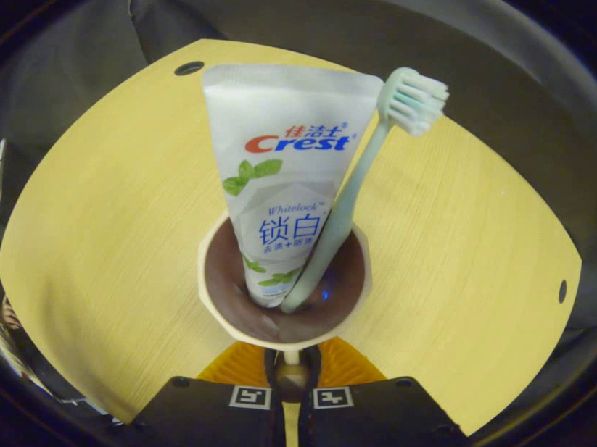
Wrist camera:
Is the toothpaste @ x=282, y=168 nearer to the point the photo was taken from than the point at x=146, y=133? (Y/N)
Y
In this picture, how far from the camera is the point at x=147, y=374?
15.6 cm
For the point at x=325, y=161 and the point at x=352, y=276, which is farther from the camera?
the point at x=352, y=276
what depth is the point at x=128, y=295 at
18.0 cm
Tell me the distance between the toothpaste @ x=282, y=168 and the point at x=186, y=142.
22.7 cm
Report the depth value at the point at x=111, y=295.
17.9 cm
